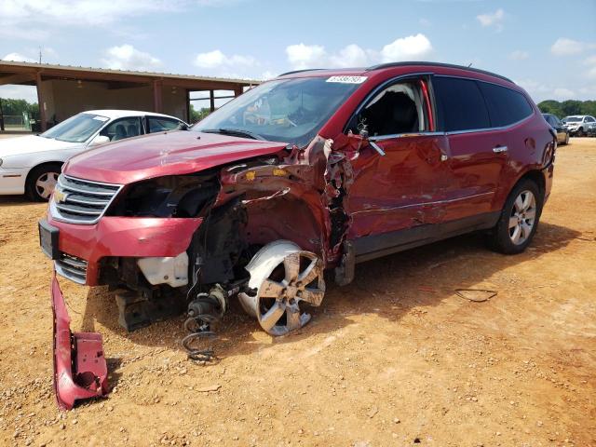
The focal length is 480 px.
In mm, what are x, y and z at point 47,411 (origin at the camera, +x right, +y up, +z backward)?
(-1322, -988, -2543)

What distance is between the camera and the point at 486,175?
4.91 metres

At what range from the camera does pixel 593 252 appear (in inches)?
229

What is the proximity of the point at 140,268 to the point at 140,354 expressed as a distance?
58 centimetres

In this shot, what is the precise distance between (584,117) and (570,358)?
40.8 metres

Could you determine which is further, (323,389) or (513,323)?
(513,323)

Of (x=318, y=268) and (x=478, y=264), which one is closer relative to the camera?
(x=318, y=268)

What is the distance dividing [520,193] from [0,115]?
28.4 m

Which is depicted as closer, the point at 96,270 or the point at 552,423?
the point at 552,423

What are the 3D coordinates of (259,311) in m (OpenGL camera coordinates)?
(-0.26, -0.60, -3.27)

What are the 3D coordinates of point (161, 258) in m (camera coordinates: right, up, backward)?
(-0.83, -0.21, -2.92)

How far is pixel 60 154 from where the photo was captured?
25.5 feet

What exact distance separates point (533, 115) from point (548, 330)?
300 cm

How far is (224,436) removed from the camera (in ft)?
7.84

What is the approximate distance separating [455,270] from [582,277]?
4.16 ft

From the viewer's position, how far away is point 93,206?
3055 mm

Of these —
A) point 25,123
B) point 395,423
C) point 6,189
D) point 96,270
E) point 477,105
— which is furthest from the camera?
point 25,123

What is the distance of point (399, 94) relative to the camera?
4.30 m

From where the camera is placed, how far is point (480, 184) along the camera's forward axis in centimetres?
486

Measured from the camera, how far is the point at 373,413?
2.58 metres

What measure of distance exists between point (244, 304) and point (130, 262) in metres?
0.83

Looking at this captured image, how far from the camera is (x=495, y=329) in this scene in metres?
3.66

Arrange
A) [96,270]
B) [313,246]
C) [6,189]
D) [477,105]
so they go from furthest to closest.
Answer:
[6,189], [477,105], [313,246], [96,270]
